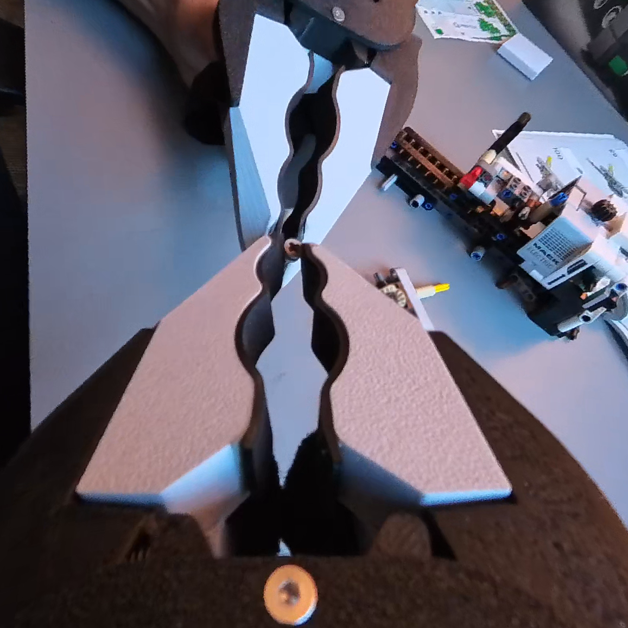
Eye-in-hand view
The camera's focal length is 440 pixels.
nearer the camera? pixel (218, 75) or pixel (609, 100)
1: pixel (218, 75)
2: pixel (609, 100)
1
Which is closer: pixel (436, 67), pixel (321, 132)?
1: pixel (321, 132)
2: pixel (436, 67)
1
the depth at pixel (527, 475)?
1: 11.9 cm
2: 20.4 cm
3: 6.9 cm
3
